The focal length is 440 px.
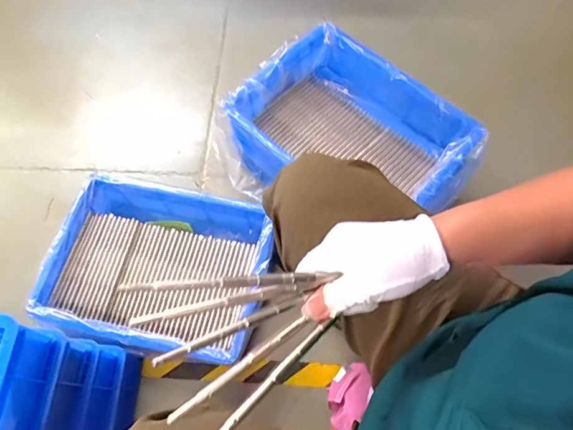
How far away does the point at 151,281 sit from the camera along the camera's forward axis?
0.866m

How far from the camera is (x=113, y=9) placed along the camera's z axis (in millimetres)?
1177

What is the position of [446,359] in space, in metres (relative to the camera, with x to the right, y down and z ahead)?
(0.141, 0.128, 0.390)

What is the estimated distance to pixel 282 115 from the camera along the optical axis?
928mm

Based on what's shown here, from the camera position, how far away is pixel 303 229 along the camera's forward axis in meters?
0.484

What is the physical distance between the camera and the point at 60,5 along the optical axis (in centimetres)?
116.6

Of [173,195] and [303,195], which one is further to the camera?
[173,195]

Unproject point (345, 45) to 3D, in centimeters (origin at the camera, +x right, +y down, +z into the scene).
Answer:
(12.1, -34.4, 89.8)

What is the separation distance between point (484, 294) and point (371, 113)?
0.556 m

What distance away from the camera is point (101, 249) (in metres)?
0.883

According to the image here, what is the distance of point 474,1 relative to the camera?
3.870 feet

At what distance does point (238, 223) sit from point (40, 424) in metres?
0.493

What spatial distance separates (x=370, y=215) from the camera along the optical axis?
46.9cm

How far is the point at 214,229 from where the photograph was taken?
0.951m

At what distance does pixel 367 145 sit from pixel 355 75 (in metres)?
0.154

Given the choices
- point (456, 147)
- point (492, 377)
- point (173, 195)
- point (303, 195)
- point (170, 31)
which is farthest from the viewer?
point (170, 31)

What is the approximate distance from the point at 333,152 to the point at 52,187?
655 millimetres

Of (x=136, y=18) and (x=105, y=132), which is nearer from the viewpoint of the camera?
(x=105, y=132)

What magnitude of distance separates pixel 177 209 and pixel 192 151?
18.1 cm

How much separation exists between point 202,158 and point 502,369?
889 mm

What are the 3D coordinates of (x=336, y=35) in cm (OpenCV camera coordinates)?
(10.2, -36.3, 89.8)

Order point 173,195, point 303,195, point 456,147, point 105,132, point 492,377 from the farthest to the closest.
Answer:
1. point 105,132
2. point 173,195
3. point 456,147
4. point 303,195
5. point 492,377

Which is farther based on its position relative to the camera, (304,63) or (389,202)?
(304,63)
